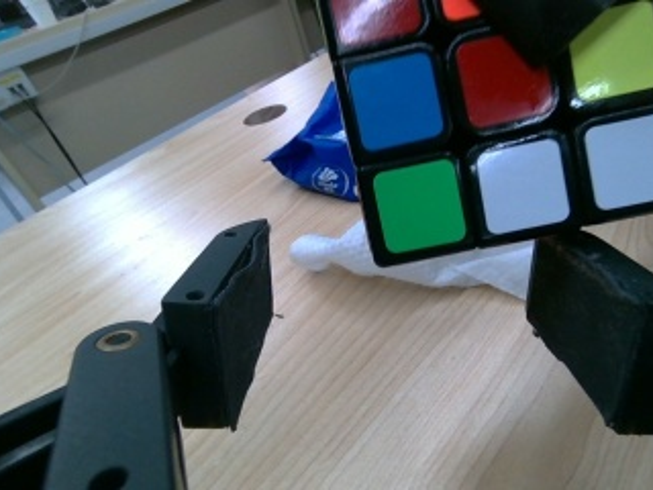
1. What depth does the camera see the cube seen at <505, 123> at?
I'd say 3.3 in.
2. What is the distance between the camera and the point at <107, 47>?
It's about 54.8 in away.
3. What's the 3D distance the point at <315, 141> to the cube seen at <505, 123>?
Looks like 8.8 in.
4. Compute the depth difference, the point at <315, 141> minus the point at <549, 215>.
Looks like 8.4 in.
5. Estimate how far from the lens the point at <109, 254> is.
13.4 in or so.
